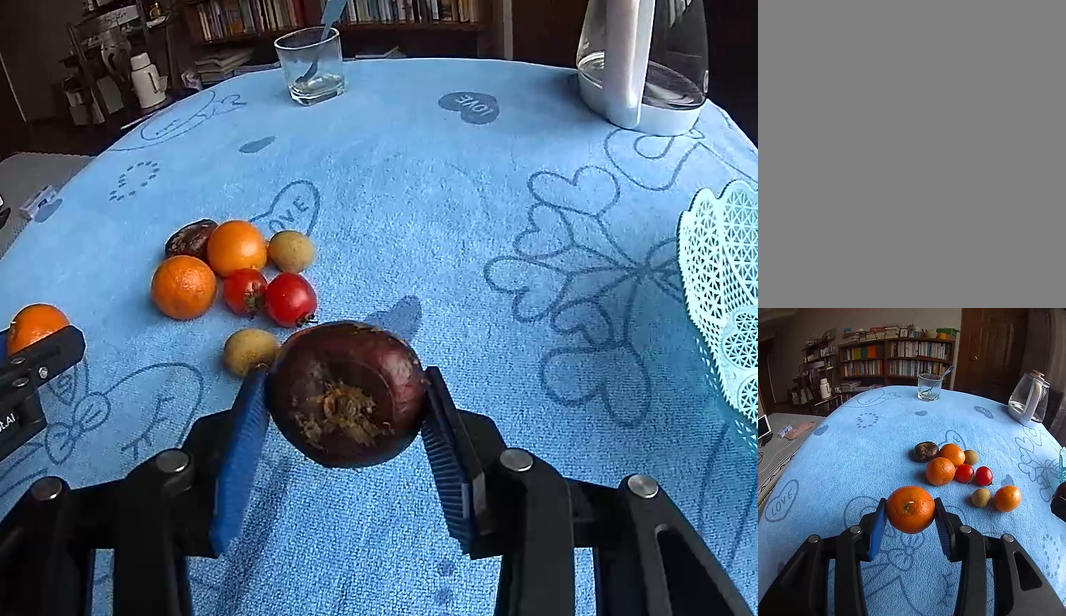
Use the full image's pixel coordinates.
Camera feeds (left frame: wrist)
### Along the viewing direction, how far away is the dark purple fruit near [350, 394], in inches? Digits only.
4.2

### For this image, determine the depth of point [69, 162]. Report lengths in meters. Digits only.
1.361

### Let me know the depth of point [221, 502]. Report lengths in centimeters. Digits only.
6.9

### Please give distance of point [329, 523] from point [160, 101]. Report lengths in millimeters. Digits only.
2019

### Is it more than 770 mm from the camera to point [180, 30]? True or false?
true

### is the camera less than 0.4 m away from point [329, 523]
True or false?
true

